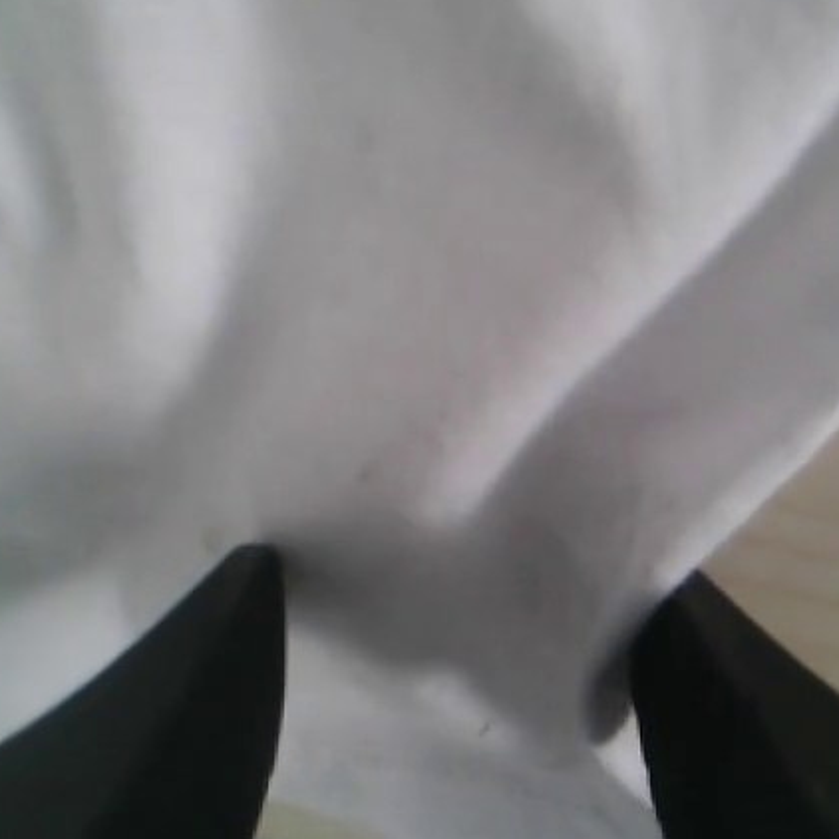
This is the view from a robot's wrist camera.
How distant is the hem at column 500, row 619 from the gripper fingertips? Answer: I'd put it at 7 millimeters.
